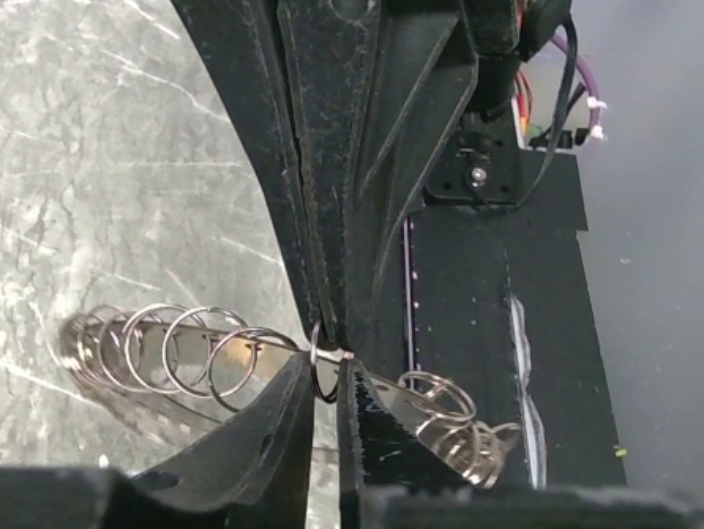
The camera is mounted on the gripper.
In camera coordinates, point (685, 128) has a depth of 47.9 cm.
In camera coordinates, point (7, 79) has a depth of 44.8 cm.
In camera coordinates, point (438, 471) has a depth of 8.0 cm.
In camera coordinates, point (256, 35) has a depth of 11.3 cm.
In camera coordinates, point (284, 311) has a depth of 37.6 cm.
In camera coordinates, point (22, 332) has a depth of 35.5 cm.
